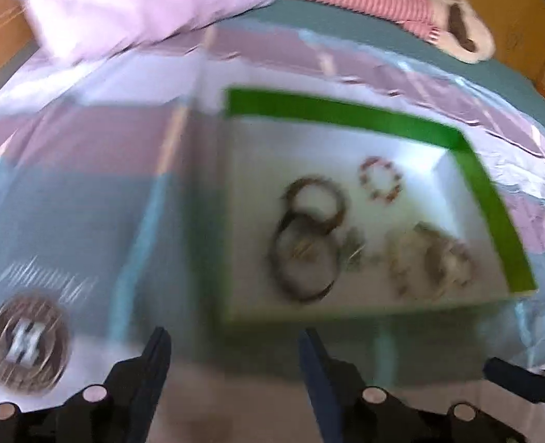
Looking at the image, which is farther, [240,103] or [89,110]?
[89,110]

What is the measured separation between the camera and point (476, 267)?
29.5cm

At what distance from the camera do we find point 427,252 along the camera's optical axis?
272 millimetres

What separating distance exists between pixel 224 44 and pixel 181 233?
38.3 centimetres

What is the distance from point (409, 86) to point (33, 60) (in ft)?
2.250

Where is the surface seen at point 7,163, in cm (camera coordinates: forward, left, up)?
(24.8, 27.6, 7.1)

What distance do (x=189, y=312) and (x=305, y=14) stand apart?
0.756m

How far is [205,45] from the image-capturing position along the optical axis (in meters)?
0.466

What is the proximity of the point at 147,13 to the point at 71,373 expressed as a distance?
50.5 centimetres

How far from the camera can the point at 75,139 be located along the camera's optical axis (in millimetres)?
295

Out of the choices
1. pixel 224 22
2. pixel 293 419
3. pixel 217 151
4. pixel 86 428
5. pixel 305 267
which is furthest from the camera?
pixel 224 22

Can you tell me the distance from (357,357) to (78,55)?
51.8cm

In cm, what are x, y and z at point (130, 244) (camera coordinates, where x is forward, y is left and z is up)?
(23.7, 11.3, -1.7)

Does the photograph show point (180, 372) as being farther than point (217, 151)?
No

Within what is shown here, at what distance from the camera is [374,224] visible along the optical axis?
0.300m

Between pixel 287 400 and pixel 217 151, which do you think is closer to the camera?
pixel 287 400

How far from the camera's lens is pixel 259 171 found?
12.13 inches

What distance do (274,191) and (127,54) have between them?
13.58 inches

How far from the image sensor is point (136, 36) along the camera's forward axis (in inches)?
16.13

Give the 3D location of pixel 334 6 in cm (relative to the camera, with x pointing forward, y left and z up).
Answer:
(79.5, -20.5, 65.1)

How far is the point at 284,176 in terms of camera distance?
311 millimetres

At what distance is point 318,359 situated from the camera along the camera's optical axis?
0.096 meters

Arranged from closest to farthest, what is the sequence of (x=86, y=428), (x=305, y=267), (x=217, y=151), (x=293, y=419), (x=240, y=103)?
(x=86, y=428) < (x=293, y=419) < (x=305, y=267) < (x=240, y=103) < (x=217, y=151)
